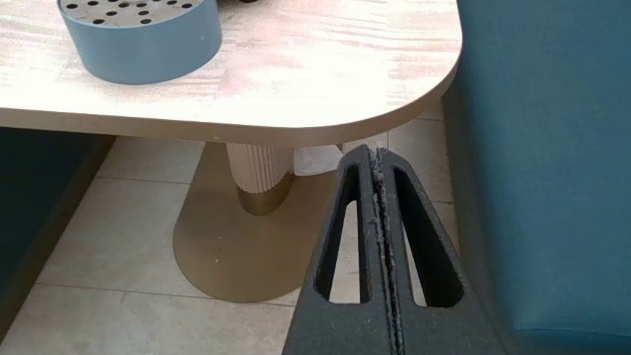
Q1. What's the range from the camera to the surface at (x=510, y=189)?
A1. Its depth is about 68.9 centimetres.

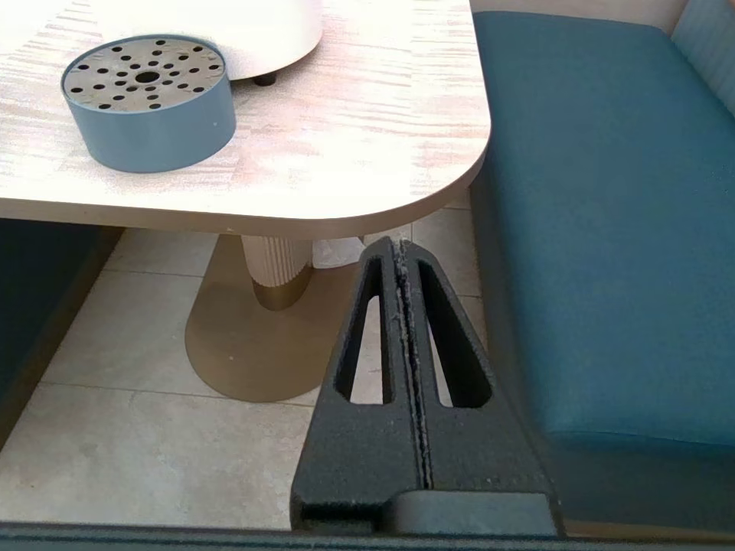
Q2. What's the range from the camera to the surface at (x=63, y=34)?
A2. Its depth is about 50.8 centimetres.

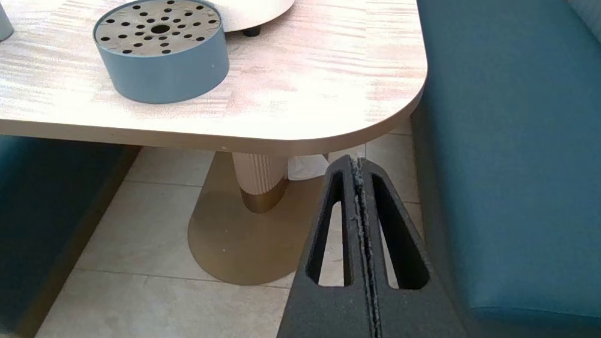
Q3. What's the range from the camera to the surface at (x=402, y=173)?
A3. Its depth is about 133.5 centimetres.

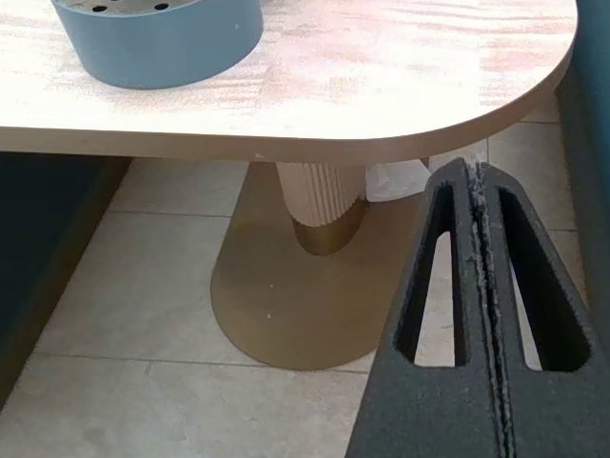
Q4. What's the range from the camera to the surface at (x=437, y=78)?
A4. Its depth is about 37.0 centimetres.

